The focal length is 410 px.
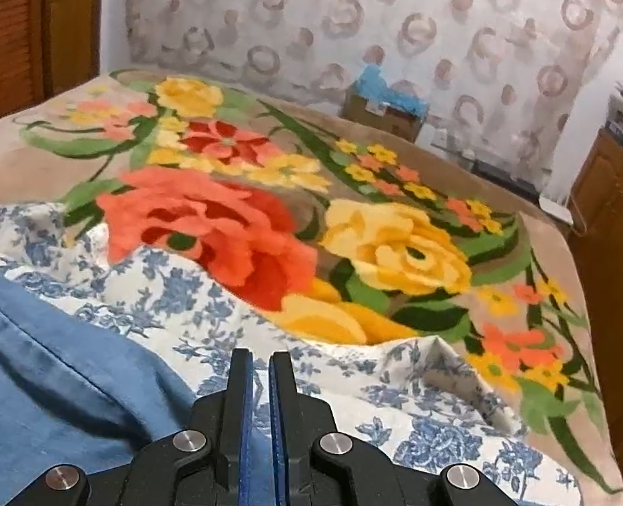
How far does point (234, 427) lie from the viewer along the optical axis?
0.082m

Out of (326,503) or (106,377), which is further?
(106,377)

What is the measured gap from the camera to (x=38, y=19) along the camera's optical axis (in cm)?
80.9

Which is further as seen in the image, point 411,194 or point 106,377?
point 411,194

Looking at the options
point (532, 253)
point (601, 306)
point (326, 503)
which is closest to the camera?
point (326, 503)

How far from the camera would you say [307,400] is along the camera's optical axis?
0.327ft

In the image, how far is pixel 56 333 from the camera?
0.132 meters

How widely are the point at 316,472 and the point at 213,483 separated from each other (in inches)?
0.81

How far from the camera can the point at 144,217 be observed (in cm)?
65.9

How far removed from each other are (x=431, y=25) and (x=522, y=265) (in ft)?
3.760

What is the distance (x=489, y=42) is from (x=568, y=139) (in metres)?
0.575

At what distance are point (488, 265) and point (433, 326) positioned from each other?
26.1cm

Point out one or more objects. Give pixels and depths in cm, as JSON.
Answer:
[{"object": "blue-and-white flowered sheet", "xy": [162, 293], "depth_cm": 45.4}]

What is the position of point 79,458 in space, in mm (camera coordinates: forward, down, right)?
(117, 75, -81)

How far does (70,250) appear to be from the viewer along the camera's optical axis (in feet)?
1.648

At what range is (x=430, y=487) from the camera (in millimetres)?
71

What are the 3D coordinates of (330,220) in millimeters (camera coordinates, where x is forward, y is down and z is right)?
(784, -63, 37)

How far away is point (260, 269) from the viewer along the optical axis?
2.092ft
